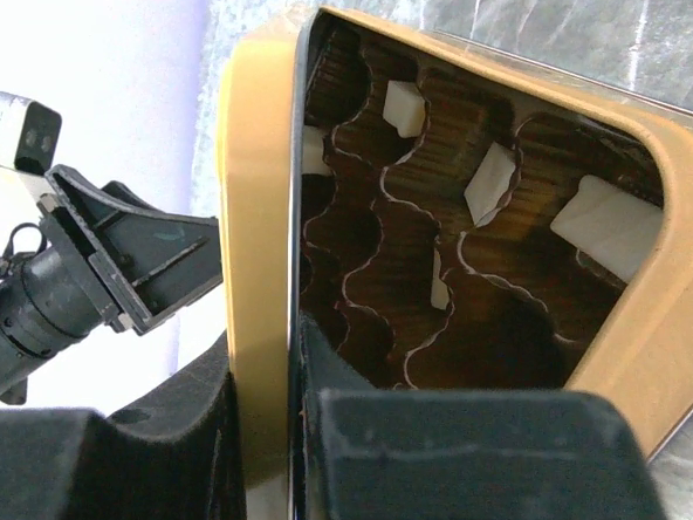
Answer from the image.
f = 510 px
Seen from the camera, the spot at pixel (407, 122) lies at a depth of seventeen centimetres.
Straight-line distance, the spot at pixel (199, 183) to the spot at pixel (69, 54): twenty-two centimetres.
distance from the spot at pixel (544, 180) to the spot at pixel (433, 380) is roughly seven centimetres
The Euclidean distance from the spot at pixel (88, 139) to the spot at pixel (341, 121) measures fifty-five centimetres.
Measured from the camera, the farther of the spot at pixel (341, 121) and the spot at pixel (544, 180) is the spot at pixel (341, 121).
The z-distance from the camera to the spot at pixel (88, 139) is sixty-one centimetres.
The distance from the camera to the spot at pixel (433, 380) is seventeen centimetres.
